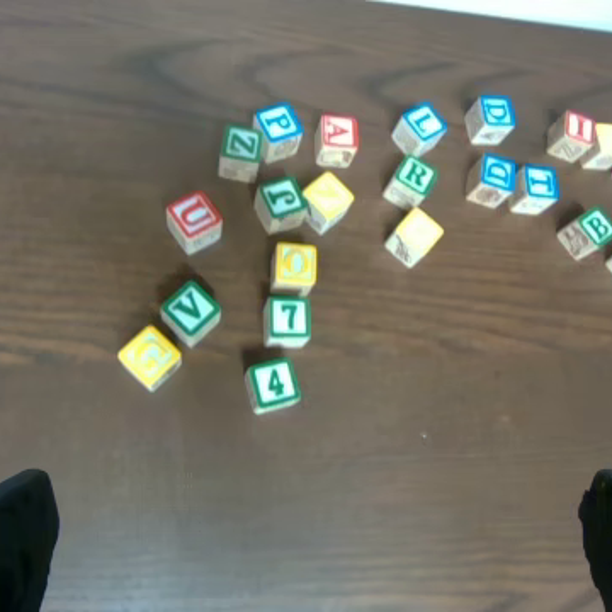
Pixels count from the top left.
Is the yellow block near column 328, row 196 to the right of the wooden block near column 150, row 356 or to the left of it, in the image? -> right
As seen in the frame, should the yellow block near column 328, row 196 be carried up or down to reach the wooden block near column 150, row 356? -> down
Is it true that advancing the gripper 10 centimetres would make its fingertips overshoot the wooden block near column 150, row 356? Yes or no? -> no
